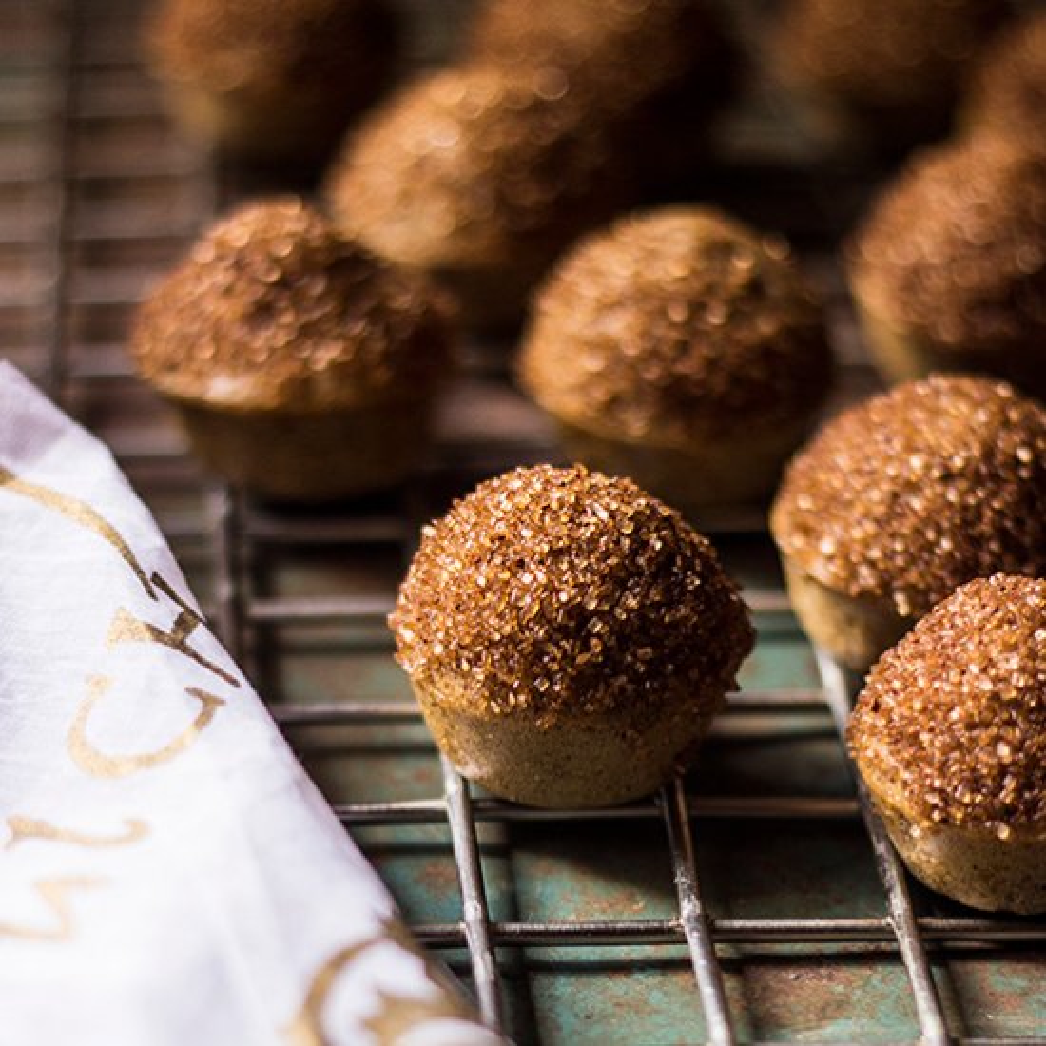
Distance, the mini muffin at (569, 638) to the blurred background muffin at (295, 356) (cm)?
8.6 centimetres
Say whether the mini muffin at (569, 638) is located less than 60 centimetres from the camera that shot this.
Yes
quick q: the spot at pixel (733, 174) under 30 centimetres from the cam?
No
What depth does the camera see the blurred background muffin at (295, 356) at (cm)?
44.8 centimetres
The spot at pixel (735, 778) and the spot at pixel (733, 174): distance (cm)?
19.9 centimetres
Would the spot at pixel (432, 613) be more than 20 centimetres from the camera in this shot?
Yes
